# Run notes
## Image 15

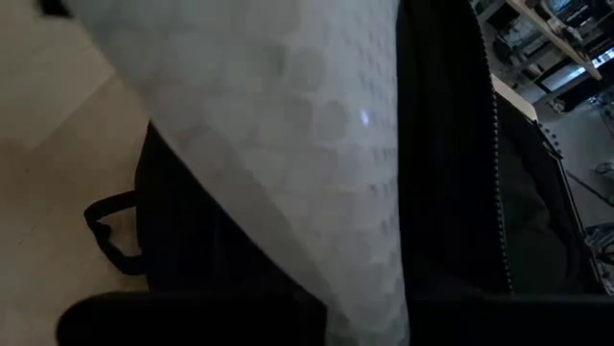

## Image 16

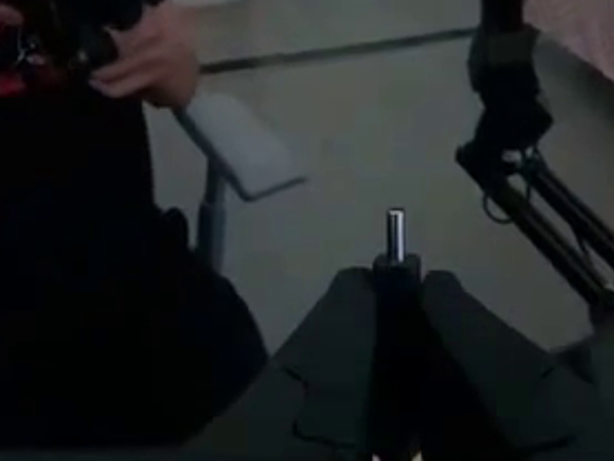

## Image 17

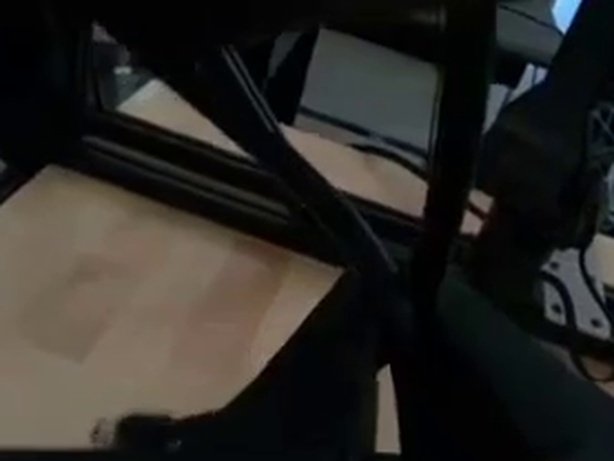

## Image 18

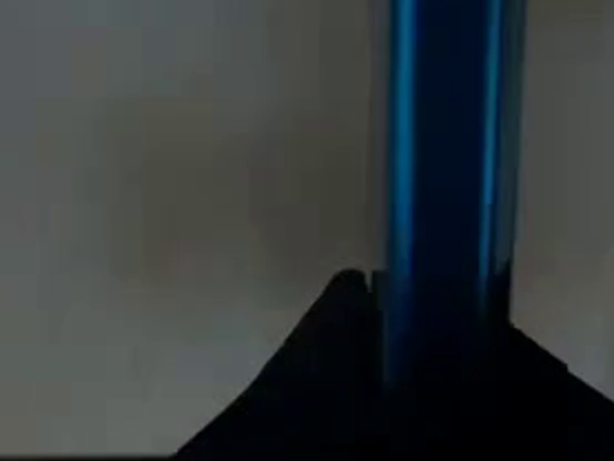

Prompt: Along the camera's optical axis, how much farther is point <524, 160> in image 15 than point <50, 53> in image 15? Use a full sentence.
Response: The front-to-back separation from point <50, 53> in image 15 back to point <524, 160> in image 15 is 29.7 centimetres.

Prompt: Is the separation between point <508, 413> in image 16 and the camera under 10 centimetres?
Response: Yes.

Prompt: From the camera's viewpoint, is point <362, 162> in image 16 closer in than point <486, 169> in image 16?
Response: No.

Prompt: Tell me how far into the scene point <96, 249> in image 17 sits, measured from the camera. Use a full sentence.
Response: Point <96, 249> in image 17 has a depth from the camera of 49.0 centimetres.

